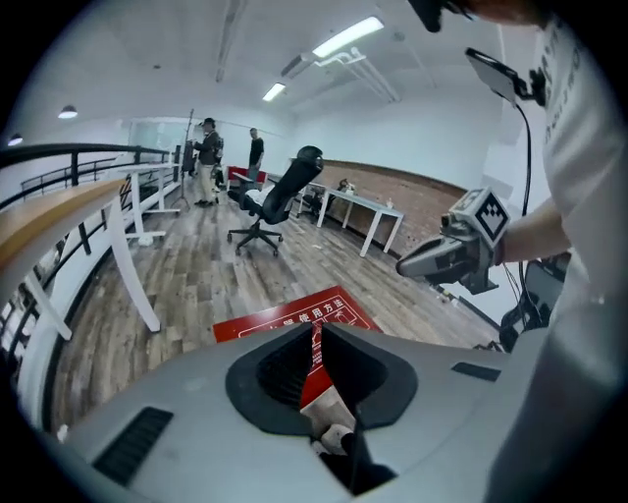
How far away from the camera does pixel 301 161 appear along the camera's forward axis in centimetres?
101.4

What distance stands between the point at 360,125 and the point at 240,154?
12.756ft

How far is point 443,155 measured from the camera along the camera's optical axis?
4.931ft

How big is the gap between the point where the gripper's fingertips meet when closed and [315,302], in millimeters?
271

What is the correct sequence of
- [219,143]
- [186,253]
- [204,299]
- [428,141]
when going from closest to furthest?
[204,299]
[186,253]
[428,141]
[219,143]

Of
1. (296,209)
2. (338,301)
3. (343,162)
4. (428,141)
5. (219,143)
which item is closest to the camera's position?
(338,301)

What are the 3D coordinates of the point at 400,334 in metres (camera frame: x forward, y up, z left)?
(0.962, -0.656, -0.645)

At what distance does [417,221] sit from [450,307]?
1340mm

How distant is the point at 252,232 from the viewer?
1.550 m

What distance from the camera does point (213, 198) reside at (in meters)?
2.551

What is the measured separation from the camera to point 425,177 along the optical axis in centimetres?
183.2

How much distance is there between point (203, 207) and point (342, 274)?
269.5cm

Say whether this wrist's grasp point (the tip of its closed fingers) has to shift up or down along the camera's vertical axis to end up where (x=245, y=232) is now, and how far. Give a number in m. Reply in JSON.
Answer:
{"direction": "up", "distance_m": 0.250}

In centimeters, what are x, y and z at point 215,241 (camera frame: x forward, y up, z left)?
(147.0, 9.5, 114.0)

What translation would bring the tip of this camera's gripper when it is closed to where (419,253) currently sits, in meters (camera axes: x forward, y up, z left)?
(0.128, 0.046, -0.178)

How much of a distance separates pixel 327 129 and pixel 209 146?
2.836 meters

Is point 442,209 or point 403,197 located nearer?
point 442,209

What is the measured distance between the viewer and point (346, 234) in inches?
114.67

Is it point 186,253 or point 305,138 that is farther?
point 305,138

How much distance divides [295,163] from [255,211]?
563 millimetres

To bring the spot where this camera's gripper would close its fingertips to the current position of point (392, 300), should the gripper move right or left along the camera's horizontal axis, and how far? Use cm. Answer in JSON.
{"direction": "right", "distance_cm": 73.5}

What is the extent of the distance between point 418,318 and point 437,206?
1.630m

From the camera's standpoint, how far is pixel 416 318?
1.148 meters

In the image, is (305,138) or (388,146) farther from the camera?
(305,138)

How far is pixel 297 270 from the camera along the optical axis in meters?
1.421

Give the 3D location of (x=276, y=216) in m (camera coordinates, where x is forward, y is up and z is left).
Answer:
(1.345, 0.311, 0.384)

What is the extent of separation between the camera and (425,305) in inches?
53.83
